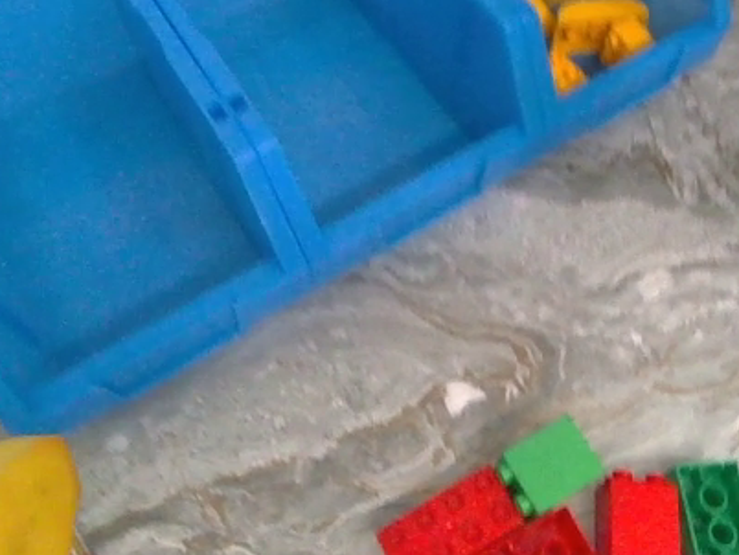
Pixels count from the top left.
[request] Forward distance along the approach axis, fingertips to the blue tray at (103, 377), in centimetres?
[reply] About 19.2 cm.
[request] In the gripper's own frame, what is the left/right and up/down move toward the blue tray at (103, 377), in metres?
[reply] Move 0.150 m to the left and 0.142 m down.
